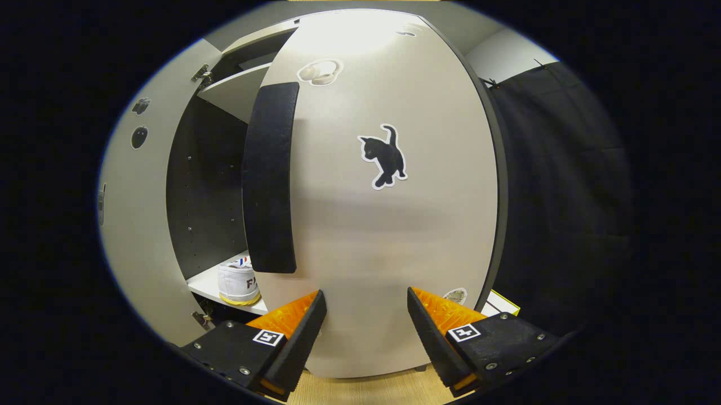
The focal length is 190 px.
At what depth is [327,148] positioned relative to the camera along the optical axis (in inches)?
5.43

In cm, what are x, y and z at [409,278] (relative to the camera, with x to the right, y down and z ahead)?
(4.5, 7.6, 15.2)

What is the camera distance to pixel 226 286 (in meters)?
0.164

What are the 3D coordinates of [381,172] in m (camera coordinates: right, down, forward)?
(0.016, -0.031, 0.142)

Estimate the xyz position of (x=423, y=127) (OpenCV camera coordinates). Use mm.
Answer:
(56, -82, 141)

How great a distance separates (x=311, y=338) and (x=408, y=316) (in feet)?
0.371

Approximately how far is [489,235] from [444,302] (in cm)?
10.0

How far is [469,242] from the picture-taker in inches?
6.02

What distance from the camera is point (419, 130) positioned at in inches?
5.56

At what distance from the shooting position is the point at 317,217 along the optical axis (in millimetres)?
142

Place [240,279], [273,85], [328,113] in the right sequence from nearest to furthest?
[273,85], [328,113], [240,279]

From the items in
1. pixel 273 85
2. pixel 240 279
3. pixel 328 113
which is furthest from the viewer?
pixel 240 279

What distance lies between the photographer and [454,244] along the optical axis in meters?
0.152

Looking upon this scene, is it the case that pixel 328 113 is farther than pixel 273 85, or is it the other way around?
pixel 328 113

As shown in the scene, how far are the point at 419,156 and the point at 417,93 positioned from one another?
79mm

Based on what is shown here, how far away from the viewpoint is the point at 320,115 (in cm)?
13.5

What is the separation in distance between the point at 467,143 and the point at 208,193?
1.597 ft

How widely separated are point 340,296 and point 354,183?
0.117m

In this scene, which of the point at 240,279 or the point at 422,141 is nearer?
the point at 422,141

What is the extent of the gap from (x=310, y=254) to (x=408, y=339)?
0.176 m

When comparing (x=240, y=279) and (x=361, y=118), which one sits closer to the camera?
(x=361, y=118)

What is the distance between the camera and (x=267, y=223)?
0.365 feet

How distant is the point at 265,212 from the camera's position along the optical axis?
0.362 ft
